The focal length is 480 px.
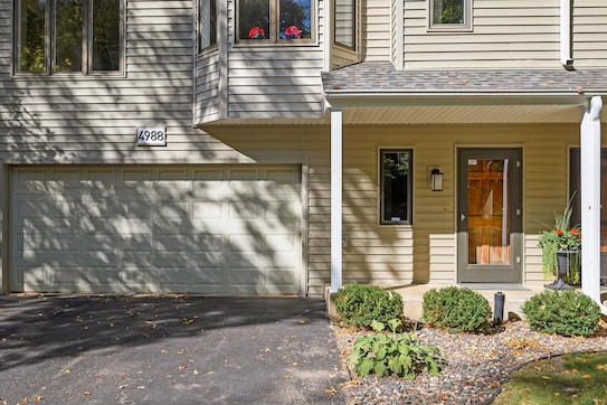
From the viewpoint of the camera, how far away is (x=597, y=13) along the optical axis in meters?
6.59

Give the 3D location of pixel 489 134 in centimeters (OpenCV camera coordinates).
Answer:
(276, -101, 713)

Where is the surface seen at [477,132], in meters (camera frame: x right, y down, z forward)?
(2.60, -1.04, 7.14)

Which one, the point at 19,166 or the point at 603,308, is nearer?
the point at 603,308

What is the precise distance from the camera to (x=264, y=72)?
6586 mm

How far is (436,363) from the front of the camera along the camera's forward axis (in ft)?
14.0

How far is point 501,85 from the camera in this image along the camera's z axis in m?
5.83

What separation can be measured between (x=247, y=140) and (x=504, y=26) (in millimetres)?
3983

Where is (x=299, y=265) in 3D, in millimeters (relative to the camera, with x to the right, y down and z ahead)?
(-72, 973, 7410)

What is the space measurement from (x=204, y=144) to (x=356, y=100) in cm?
263

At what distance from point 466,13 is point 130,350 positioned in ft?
20.0

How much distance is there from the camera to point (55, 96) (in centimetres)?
721

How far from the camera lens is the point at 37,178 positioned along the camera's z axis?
7429 millimetres

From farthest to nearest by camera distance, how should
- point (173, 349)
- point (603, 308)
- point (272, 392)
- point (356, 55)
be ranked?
1. point (356, 55)
2. point (603, 308)
3. point (173, 349)
4. point (272, 392)

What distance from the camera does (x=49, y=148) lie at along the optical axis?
285 inches

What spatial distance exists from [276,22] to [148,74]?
2148 millimetres

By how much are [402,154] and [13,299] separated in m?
6.20

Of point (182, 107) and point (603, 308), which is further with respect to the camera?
point (182, 107)

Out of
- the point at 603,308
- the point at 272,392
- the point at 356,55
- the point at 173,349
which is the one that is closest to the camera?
the point at 272,392

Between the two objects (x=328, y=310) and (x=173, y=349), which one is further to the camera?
(x=328, y=310)

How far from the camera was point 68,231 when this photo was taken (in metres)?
7.43

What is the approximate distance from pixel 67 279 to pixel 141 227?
4.64 feet

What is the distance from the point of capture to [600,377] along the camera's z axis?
4.02 metres
